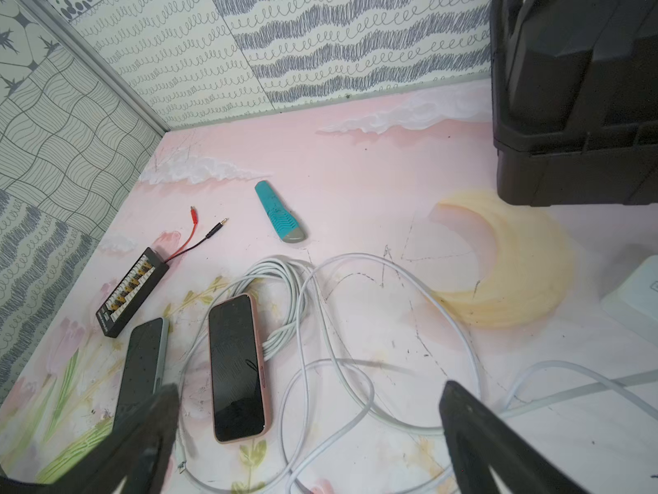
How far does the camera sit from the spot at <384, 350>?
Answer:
302 millimetres
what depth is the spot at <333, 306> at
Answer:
343 millimetres
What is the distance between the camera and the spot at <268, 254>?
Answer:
414 millimetres
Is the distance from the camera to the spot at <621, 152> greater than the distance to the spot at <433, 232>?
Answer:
no
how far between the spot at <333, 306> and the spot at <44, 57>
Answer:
779 millimetres
